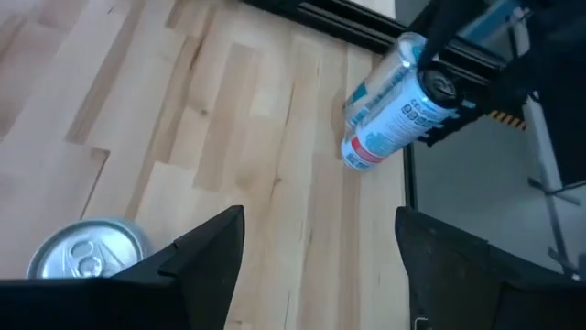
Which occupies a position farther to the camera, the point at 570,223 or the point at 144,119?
the point at 570,223

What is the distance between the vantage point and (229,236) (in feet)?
0.280

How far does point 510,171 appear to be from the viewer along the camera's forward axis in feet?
5.954

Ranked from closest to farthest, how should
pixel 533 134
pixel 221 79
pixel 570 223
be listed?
pixel 221 79 < pixel 570 223 < pixel 533 134

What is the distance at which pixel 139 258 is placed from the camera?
0.175m

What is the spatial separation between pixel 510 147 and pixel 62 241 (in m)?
2.317

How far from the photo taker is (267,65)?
415 mm

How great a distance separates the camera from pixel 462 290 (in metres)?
0.071

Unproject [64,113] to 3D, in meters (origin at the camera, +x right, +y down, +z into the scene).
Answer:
(-0.238, -0.057, 0.303)

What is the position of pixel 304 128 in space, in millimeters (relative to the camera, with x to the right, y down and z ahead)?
(12, -52, 396)

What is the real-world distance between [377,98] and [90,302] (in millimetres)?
361

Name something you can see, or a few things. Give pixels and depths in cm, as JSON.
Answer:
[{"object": "silver-blue can", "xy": [389, 104], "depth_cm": 30.4}]

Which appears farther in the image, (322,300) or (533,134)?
(533,134)

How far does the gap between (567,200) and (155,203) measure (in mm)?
2487

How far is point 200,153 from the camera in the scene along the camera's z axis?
1.101ft

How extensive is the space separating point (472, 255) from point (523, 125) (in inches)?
99.10

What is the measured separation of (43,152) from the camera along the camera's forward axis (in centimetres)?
28.3

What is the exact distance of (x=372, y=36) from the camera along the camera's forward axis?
19.43 inches
